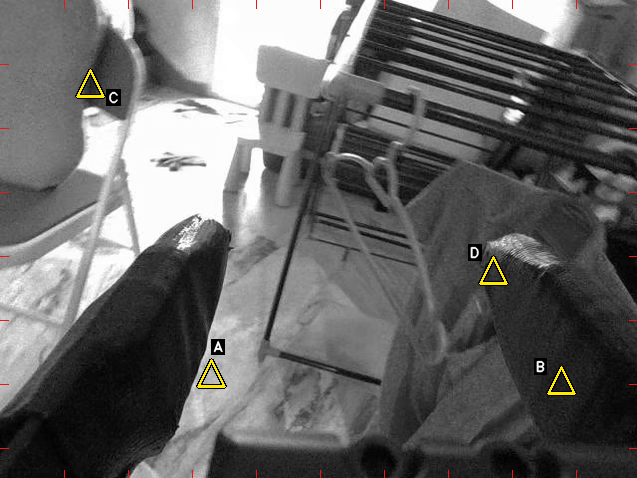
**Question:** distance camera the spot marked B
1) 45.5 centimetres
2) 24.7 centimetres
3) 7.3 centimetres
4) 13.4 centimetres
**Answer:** 3

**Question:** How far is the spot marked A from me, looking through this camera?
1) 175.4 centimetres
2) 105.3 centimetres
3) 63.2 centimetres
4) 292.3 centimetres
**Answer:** 2

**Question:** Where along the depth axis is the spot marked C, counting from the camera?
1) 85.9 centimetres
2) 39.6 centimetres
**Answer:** 1

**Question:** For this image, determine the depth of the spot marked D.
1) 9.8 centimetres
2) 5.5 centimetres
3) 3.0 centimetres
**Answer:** 1

